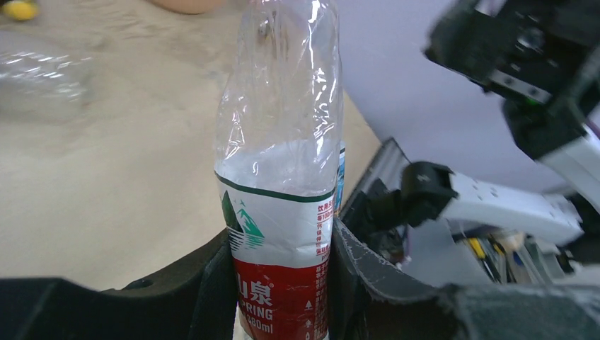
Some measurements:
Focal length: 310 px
As the crow flies, the spot at pixel (x=182, y=46) to the bottle @ (x=279, y=177) is 15.5 inches.
The distance from the camera to the bottle @ (x=279, y=177) comes out to 3.8 inches.
The direct distance between the spot at pixel (x=552, y=265) and the spot at pixel (x=221, y=162) works out to 57.7 inches.
The spot at pixel (x=73, y=67) lies at roughly 9.6 inches from the camera.
The camera is separated from the spot at pixel (x=552, y=265) by 45.0 inches.
